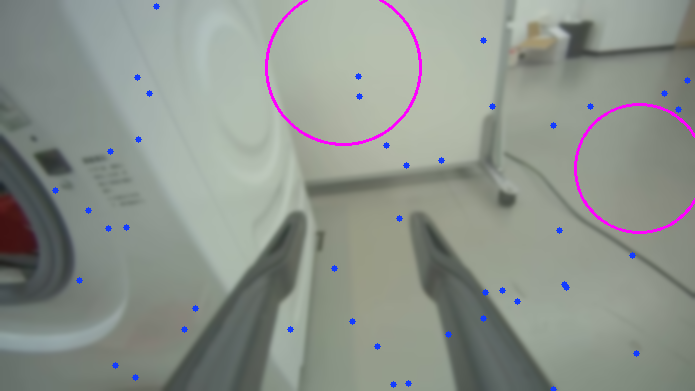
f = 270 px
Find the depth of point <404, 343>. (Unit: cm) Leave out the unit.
52.3
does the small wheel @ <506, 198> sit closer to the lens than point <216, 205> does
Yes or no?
No.
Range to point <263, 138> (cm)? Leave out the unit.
45.7
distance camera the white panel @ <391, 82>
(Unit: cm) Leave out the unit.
76.5
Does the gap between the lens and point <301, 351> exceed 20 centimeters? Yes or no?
Yes.
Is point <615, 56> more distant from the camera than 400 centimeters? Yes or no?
No.
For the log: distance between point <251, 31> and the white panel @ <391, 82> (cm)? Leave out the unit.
42.9
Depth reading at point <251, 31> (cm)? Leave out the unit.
46.6
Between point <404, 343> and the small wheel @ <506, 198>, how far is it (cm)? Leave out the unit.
54.2
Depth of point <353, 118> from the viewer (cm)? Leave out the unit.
82.2
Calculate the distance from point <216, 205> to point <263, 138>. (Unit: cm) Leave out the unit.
21.2
